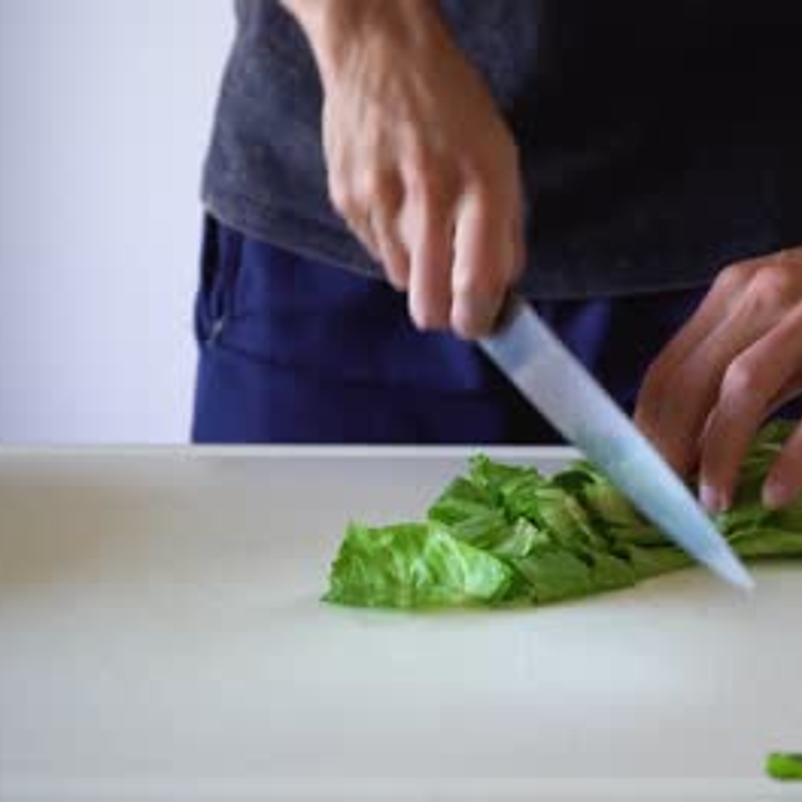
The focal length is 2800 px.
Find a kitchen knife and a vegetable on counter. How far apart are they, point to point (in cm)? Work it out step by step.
Kitchen knife: at (606, 435), depth ≈ 121.3 cm
Vegetable on counter: at (575, 533), depth ≈ 122.2 cm
Difference across the image ≈ 4.5 cm
Depth difference = 122.2 − 121.3 = 0.9 cm
Total distance = √(difference across the image² + depth difference²) = √(4.5² + 0.9²) = 4.6 cm
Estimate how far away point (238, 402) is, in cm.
150.7
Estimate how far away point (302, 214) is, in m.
1.482
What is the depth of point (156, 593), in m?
1.203
